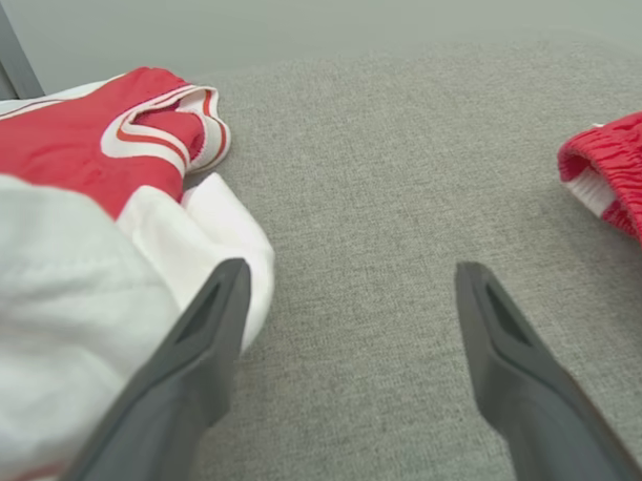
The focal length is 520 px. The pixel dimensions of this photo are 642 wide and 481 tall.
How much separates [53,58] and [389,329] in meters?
0.59

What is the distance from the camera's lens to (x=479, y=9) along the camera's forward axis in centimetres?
64.3

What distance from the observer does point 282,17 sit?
1.998 feet

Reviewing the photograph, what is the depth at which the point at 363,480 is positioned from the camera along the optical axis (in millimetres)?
135

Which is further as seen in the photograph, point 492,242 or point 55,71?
point 55,71

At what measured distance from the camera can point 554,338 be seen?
161mm

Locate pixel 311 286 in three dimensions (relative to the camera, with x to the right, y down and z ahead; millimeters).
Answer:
(-3, 16, 184)

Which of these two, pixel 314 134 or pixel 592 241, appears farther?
pixel 314 134

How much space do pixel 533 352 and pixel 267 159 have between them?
184mm

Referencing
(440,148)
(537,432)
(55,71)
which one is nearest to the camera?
(537,432)

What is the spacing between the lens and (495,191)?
0.21 metres

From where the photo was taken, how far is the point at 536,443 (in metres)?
0.07

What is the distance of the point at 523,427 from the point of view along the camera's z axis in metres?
0.08

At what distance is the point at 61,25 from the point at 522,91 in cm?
52.2

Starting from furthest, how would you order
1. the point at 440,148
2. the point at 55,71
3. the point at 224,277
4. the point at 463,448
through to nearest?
the point at 55,71
the point at 440,148
the point at 463,448
the point at 224,277

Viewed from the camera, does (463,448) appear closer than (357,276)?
Yes

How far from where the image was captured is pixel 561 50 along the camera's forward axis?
32.6 cm

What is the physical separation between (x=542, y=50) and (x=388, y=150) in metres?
0.16

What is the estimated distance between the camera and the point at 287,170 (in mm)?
237

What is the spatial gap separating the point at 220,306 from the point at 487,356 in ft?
0.15

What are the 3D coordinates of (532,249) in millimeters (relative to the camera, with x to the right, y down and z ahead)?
(78, 3, 188)

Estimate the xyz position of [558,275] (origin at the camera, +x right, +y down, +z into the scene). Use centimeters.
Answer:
(8.3, 1.2, 17.9)
